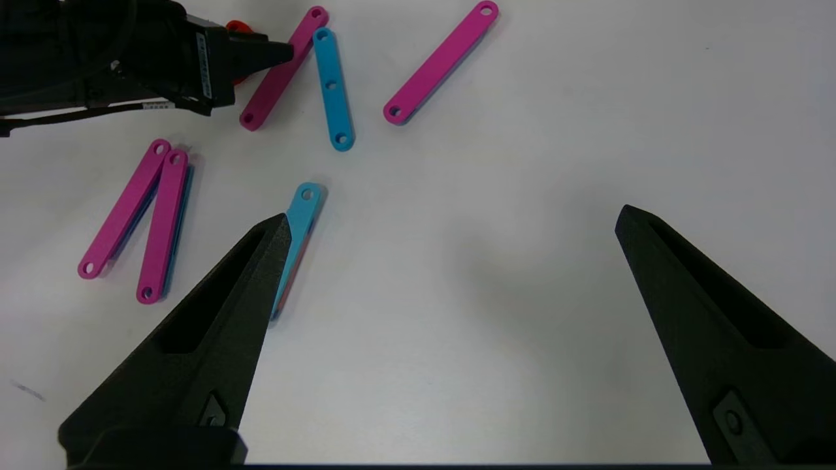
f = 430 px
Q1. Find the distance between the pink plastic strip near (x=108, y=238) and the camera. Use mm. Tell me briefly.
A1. Close to 346 millimetres.

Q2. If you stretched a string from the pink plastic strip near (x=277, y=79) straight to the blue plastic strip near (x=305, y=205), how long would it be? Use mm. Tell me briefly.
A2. Looks like 125 millimetres.

